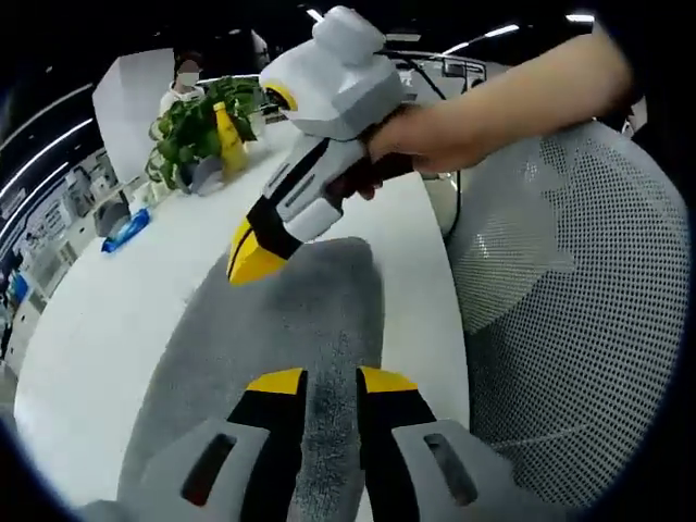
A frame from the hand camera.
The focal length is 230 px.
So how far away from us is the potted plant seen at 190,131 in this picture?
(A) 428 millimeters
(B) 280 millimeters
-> (A) 428 millimeters
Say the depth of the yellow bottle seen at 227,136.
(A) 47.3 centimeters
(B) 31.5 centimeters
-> (A) 47.3 centimeters
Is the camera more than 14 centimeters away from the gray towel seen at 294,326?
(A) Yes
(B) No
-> (A) Yes
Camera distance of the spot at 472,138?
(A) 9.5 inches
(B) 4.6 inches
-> (B) 4.6 inches
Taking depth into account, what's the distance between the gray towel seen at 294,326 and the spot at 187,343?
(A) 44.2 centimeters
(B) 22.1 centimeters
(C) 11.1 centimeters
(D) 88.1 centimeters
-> (C) 11.1 centimeters
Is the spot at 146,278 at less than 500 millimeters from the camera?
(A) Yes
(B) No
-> (A) Yes
